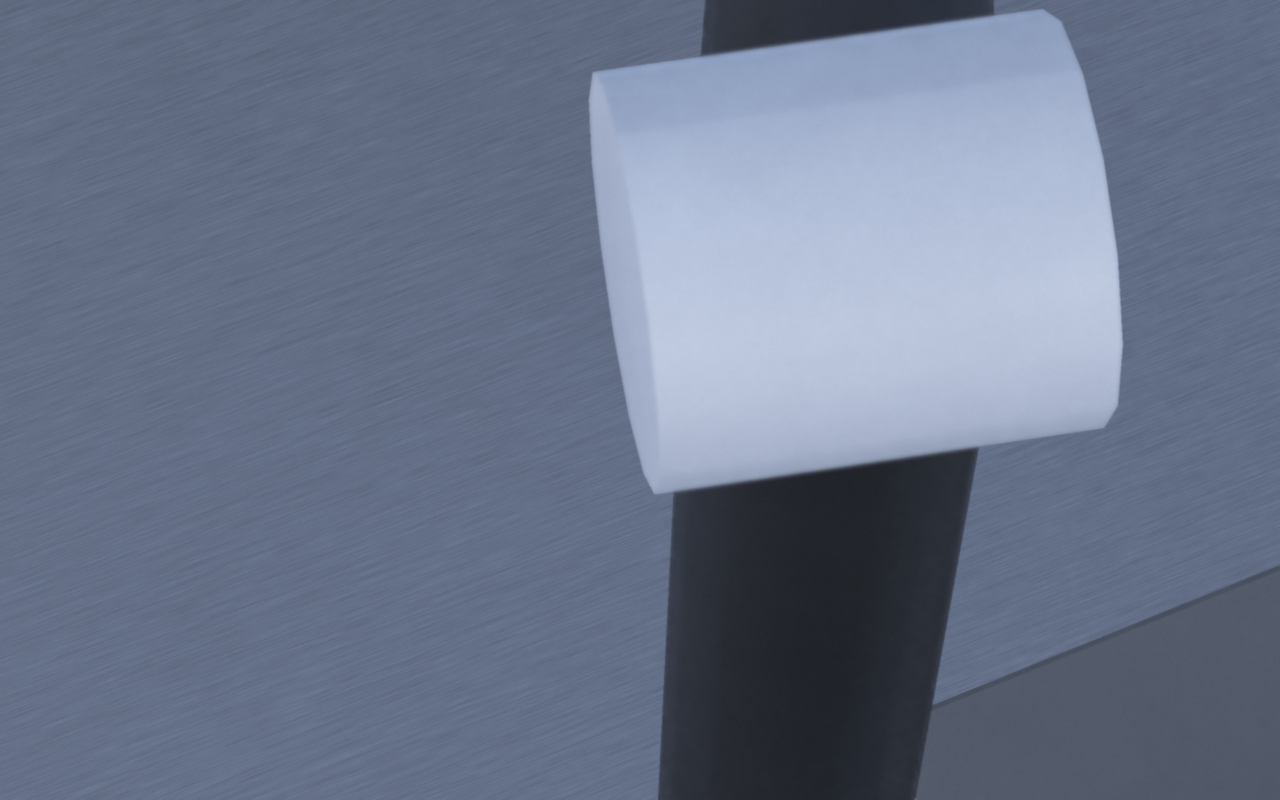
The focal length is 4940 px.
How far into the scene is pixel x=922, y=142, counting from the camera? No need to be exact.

Roughly 65 cm.

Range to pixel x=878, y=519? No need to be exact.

Roughly 70 cm.

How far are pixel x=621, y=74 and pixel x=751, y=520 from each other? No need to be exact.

Roughly 8 cm.

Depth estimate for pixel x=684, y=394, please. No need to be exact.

Roughly 64 cm.

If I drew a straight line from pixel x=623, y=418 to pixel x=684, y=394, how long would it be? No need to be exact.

Roughly 150 cm.

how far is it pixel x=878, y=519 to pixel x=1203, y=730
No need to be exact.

Roughly 43 cm.

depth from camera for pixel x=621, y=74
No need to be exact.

Roughly 66 cm.

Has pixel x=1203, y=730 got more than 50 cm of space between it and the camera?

Yes.

